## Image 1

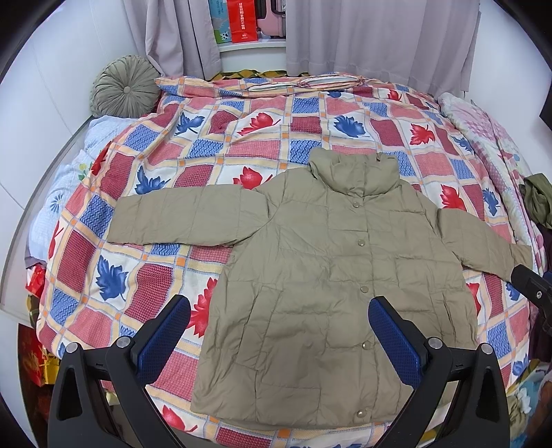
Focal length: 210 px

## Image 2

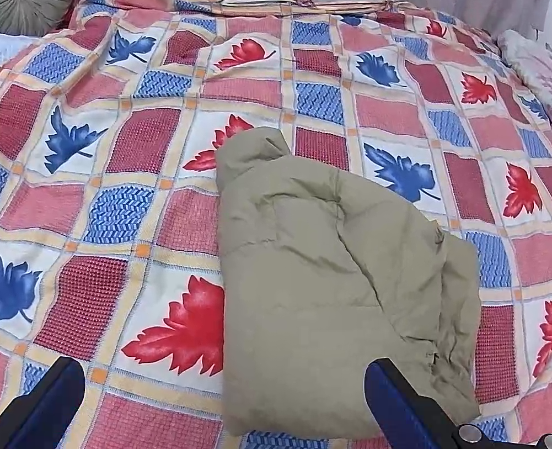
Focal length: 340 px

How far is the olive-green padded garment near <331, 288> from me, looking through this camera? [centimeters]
The distance between the lens and the olive-green padded garment near <331, 288> is 32.2 centimeters.
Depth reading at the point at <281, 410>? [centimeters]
Measured from the camera, the point at <281, 410> is 28.2 centimeters away.
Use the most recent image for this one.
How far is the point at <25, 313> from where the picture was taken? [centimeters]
The depth of the point at <25, 313> is 36.7 centimeters.
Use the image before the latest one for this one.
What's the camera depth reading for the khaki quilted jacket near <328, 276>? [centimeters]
Seen from the camera, the khaki quilted jacket near <328, 276> lies at a depth of 38.0 centimeters.
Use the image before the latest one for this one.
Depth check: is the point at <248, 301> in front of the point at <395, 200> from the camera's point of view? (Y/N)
Y
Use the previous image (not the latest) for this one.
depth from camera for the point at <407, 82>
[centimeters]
Relative to the camera, the point at <407, 82> sits at a depth of 77.5 centimeters.
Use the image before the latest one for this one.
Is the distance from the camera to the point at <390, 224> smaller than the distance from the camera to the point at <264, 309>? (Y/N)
N
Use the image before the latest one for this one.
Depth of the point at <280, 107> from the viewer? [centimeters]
The camera sees the point at <280, 107> at a depth of 65.7 centimeters.
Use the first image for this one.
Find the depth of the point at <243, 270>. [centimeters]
Looking through the camera, the point at <243, 270> is about 39.3 centimeters away.
